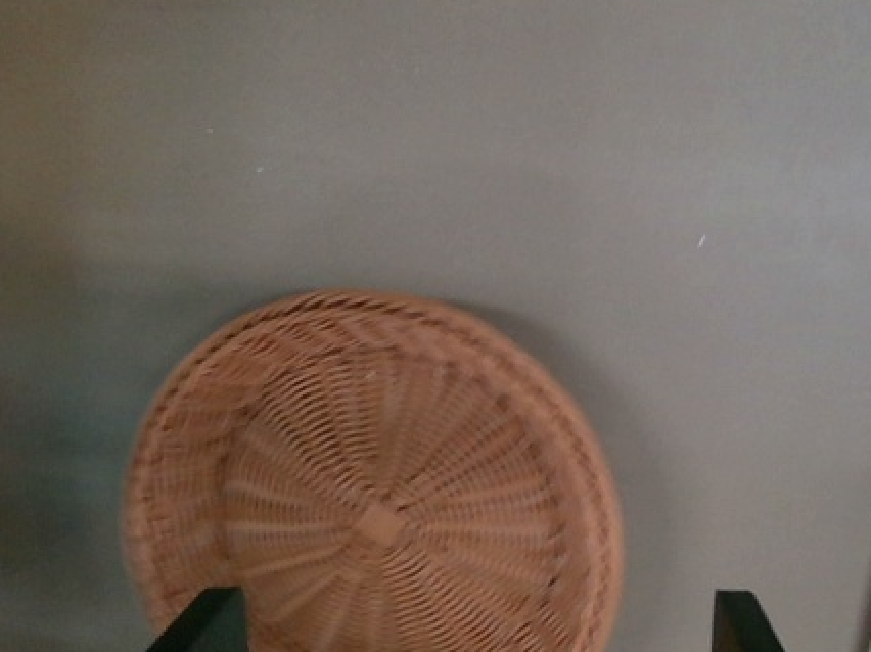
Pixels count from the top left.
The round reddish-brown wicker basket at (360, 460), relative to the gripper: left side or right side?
left
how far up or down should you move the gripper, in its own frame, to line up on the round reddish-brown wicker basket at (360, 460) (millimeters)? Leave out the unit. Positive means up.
-72
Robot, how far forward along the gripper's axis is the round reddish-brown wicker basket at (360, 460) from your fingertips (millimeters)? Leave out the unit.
314
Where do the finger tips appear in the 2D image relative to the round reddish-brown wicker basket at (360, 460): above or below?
below
